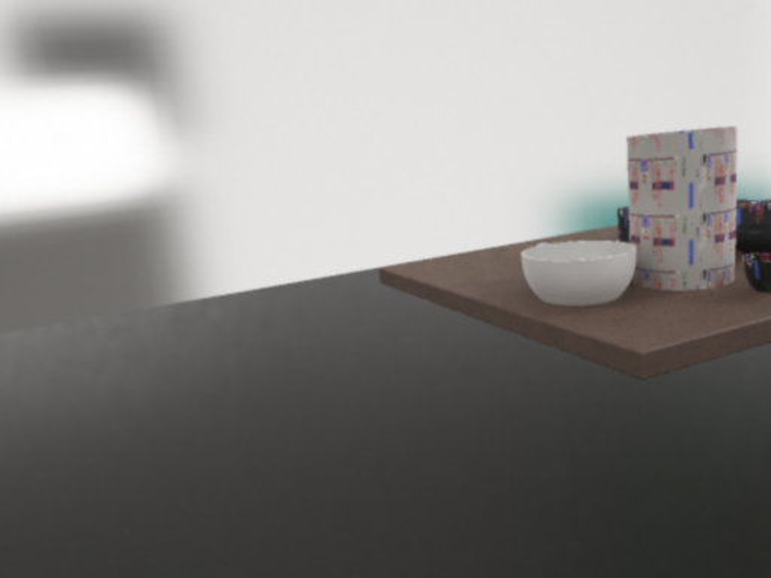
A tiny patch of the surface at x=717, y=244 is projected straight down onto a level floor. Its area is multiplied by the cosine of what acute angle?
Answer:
89°
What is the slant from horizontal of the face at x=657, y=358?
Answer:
89°
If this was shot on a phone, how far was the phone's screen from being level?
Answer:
78°
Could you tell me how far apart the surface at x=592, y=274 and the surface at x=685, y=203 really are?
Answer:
6.2 inches
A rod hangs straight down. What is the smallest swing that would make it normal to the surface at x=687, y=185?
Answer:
90°
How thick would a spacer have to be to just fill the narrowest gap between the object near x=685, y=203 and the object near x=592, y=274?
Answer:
0.7 inches
